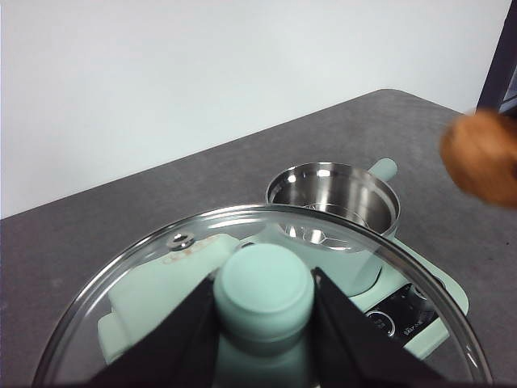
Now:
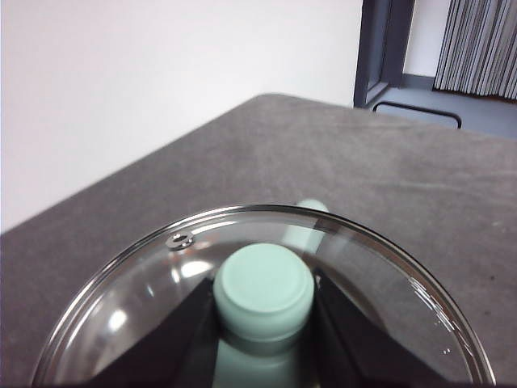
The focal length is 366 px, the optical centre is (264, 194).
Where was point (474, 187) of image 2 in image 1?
out of view
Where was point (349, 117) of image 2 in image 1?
[452, 119]
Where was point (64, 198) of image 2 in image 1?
[236, 138]
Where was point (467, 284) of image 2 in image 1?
[488, 241]
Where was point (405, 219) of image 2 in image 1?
[463, 196]
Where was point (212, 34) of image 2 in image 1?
[355, 39]
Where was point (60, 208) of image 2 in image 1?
[234, 143]
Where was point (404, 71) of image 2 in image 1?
out of view
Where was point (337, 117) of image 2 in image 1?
[441, 117]
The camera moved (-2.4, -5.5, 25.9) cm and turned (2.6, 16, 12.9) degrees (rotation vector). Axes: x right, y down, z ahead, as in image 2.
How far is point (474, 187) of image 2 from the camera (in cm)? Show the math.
In image 1: out of view, so can't triangulate
Depth by eye ≈ 53.6 cm
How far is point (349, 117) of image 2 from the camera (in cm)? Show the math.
In image 1: (452, 119)
Lens distortion: small
Without the rotation = (452, 119) rotated by (-2.6, -16, -12.9) degrees = (319, 117)
Shift in x = 319 − 349 = -30 px
Pixels from centre = 319 − 264 = 55 px
Depth = (focal length × move right − pixels from centre × move ahead) ÷ shift = (366 × (-2.4) − 55 × 25.9) ÷ (-30) = (-878.4 − 1424.5) ÷ (-30) = -2302.9 ÷ (-30) = 76.8 cm
